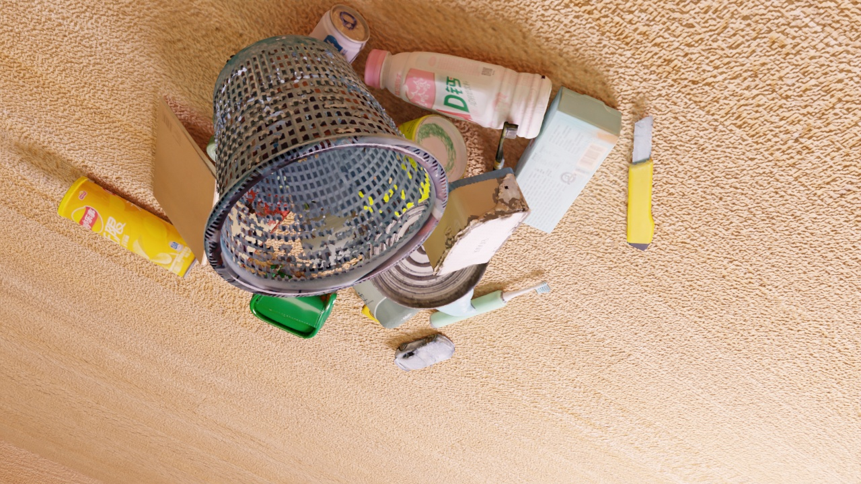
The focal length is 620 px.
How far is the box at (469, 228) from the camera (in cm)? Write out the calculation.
Edges: (421, 246), (529, 210)
Actual size across the line of sight ≈ 13.6 cm
Size in pixels = √((529 − 421)² + (246 − 210)²) = 114 px
Distance from the camera = focal length × actual size / size in pixels = 620 × 13.6 / 114 = 74.0 cm
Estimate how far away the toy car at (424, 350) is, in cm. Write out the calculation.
Edges: (393, 362), (453, 343)
Actual size across the line of sight ≈ 11.1 cm
Size in pixels = √((453 − 393)² + (362 − 343)²) = 63 px
Distance from the camera = focal length × actual size / size in pixels = 620 × 11.1 / 63 = 109.2 cm
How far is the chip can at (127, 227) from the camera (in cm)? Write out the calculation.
Edges: (64, 194), (196, 261)
Actual size across the line of sight ≈ 23.7 cm
Size in pixels = √((196 − 64)² + (261 − 194)²) = 148 px
Distance from the camera = focal length × actual size / size in pixels = 620 × 23.7 / 148 = 99.3 cm
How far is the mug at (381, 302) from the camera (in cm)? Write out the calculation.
Edges: (353, 286), (409, 319)
Actual size across the line of sight ≈ 9.4 cm
Size in pixels = √((409 − 353)² + (319 − 286)²) = 65 px
Distance from the camera = focal length × actual size / size in pixels = 620 × 9.4 / 65 = 89.7 cm
